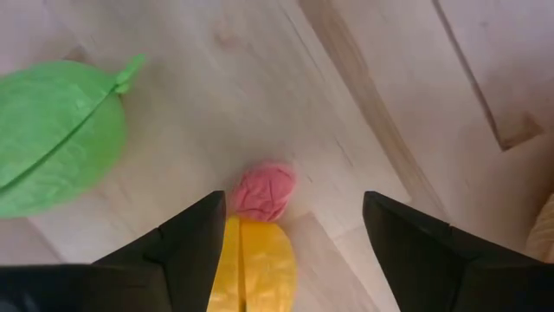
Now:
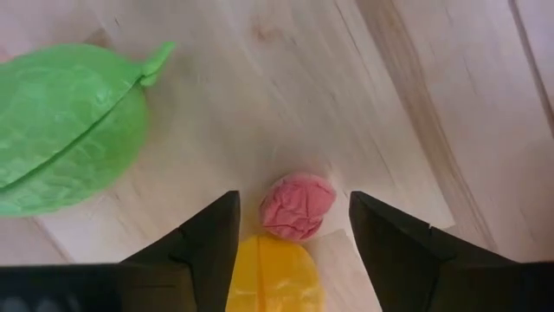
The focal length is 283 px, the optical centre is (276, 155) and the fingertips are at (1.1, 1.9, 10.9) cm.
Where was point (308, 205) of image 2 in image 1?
[271, 189]
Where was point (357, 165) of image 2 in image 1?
[318, 152]
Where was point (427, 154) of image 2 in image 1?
[381, 143]
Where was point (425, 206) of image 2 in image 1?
[382, 185]
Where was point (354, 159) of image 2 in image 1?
[314, 147]
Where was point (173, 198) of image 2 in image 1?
[154, 191]
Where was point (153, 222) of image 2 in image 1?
[138, 215]
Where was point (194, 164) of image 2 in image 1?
[171, 160]
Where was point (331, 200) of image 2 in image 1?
[292, 183]
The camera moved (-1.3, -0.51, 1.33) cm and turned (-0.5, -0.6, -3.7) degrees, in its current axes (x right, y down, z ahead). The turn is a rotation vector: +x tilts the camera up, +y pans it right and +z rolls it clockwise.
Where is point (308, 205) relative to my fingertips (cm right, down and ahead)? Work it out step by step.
In image 1: (271, 189)
Lens distortion: small
Without the rotation = (271, 189) rotated by (0.5, 0.6, 3.7) degrees = (272, 186)
Parallax in x = 272 − 308 = -36 px
Pixels from centre = 272 − 276 = -4 px
Depth = (focal length × move right − pixels from centre × move ahead) / parallax = (283 × (-1.3) − (-4) × 1.33) / (-36) = (-367.9 − (-5.32)) / (-36) = -362.58 / (-36) = 10.1 cm
Right of the camera = (x − centre x) × depth / focal length = (308 − 276) × 10.1 / 283 = 1.1 cm
Down from the camera = (y − centre y) × depth / focal length = (205 − 155) × 10.1 / 283 = 1.8 cm
From the fingertips = (right, down, depth) − fingertips = (1.1, 1.8, 10.1) − (1.1, 1.9, 10.9) = (0.0, -0.1, -0.8) cm
Between the fingers? yes
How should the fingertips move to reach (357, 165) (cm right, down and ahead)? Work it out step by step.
In image 1: (318, 152)
Lens distortion: small
Without the rotation = (318, 152) rotated by (0.5, 0.6, 3.7) degrees = (321, 152)
Parallax in x = 321 − 357 = -36 px
Pixels from centre = 321 − 276 = 45 px
Depth = (focal length × move right − pixels from centre × move ahead) / parallax = (283 × (-1.3) − 45 × 1.33) / (-36) = (-367.9 − 59.85) / (-36) = -427.75 / (-36) = 11.9 cm
Right of the camera = (x − centre x) × depth / focal length = (357 − 276) × 11.9 / 283 = 3.4 cm
Down from the camera = (y − centre y) × depth / focal length = (165 − 155) × 11.9 / 283 = 0.4 cm
From the fingertips = (right, down, depth) − fingertips = (3.4, 0.4, 11.9) − (1.1, 1.9, 10.9) = (2.3, -1.5, 1.0) cm
Between the fingers? maybe
